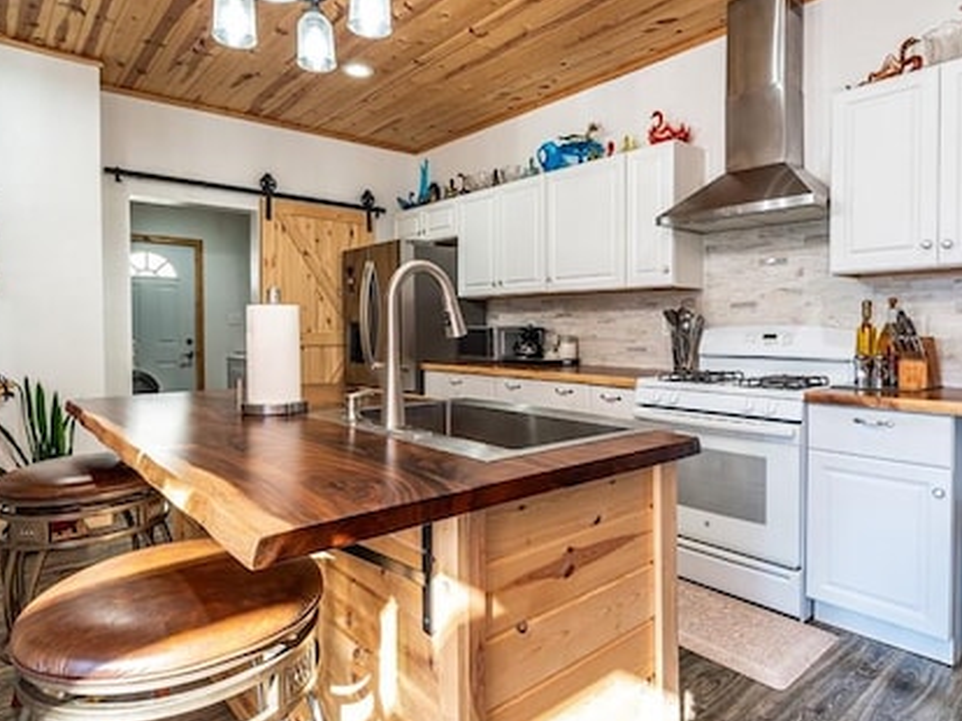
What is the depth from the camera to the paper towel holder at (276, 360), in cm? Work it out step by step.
Edge pixels: (273, 287), (272, 416)
Actual span across the line of sight: about 36.7 cm
Span in the image = sqrt((273 - 272)^2 + (416 - 287)^2) = 129 px
Focal length: about 620 px
Distance = focal length * actual span / span in the image = 620 * 36.7 / 129 = 176.4 cm
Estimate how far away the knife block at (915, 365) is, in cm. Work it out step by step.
Edge pixels: (921, 337), (921, 392)
Actual span across the line of sight: about 22.2 cm
Span in the image = 392 - 337 = 55 px
Distance = focal length * actual span / span in the image = 620 * 22.2 / 55 = 250.3 cm
